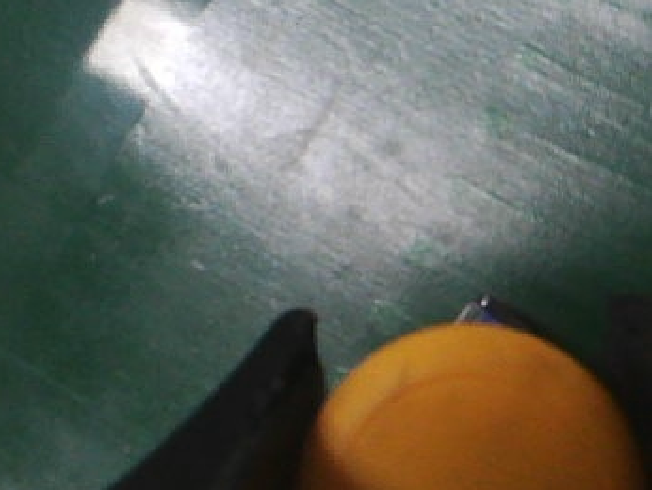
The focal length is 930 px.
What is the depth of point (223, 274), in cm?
18.3
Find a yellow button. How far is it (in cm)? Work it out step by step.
Pixel: (472, 468)
Endpoints: (304, 461), (637, 461)
Size in pixels = 637 - 304 = 333 px
Physical size ≈ 3.4 cm
Distance = focal length * physical size / size in pixels = 930 * 3.4 / 333 = 9.5 cm
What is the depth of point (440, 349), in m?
0.100
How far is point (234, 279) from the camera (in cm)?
18.3
